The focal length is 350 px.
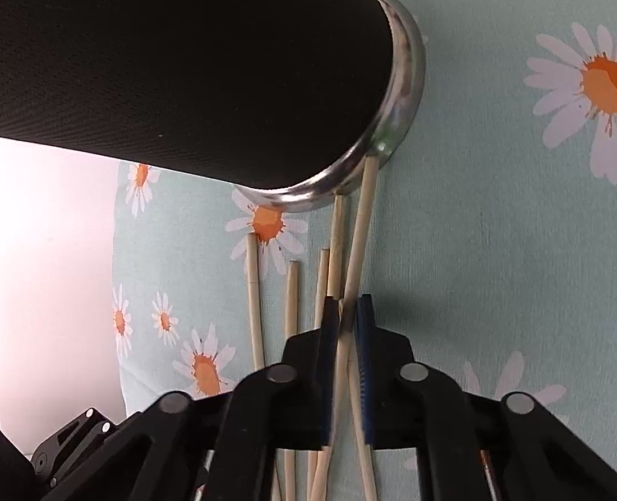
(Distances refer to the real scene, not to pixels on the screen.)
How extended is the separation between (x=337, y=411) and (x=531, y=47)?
0.166 metres

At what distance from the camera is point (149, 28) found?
0.053m

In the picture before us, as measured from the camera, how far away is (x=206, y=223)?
0.193m

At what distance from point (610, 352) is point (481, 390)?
0.048 metres

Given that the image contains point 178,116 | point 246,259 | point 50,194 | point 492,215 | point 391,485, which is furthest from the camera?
point 50,194

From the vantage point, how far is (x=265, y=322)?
6.48 inches

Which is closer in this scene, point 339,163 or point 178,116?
point 178,116

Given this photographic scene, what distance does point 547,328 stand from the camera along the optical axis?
91 mm

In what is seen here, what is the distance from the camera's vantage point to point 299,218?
0.151 meters

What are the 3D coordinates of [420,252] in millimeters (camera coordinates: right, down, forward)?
(40, 1, 118)

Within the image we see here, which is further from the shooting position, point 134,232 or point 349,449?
point 134,232

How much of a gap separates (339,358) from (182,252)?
126 millimetres

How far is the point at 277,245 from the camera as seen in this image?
0.523 ft

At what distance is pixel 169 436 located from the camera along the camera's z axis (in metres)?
0.063

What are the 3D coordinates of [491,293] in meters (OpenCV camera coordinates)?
(0.060, 0.016, 0.103)

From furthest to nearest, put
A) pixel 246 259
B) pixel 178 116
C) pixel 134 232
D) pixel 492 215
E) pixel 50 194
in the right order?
1. pixel 50 194
2. pixel 134 232
3. pixel 246 259
4. pixel 492 215
5. pixel 178 116

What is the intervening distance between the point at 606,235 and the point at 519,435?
7.0cm

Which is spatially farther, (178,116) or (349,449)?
(349,449)

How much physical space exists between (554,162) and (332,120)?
0.076 metres

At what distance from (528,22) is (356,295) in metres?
0.127

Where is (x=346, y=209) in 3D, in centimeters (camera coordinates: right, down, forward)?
(1.5, -1.6, 13.7)

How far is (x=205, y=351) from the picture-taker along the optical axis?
19.5cm

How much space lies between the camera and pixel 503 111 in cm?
9.8
